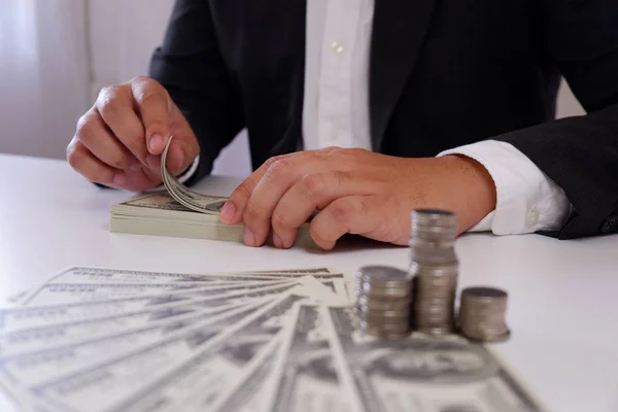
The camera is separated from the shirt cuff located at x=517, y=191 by 65.4 centimetres.
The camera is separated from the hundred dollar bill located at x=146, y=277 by 54.8 centimetres.
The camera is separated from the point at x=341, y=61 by 93.0 centimetres.
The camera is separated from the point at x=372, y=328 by 47.2 centimetres.
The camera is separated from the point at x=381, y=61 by 88.9 centimetres.
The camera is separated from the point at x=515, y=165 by 66.0 centimetres.
